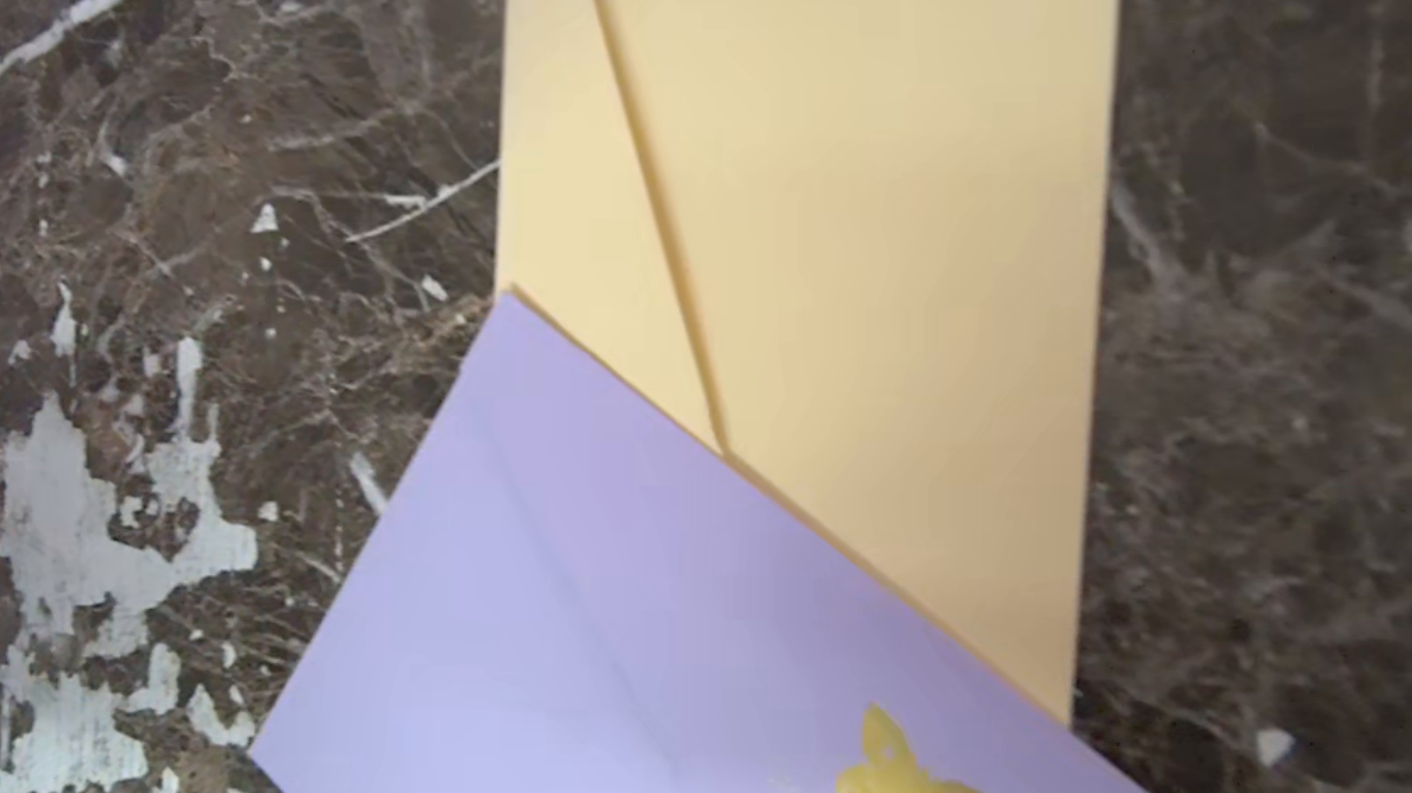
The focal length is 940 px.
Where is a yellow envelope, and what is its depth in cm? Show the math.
Pixel: (805, 91)
Edge pixels: (499, 235), (1099, 272)
Apparent size = √((1099 - 499)² + (272 - 235)²) = 601 px
Real size ≈ 10.8 cm
Distance from the camera = focal length · real size / apparent size = 940 · 10.8 / 601 = 16.9 cm
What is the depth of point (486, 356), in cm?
18.3
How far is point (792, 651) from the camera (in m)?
0.161
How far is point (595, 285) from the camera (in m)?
0.177
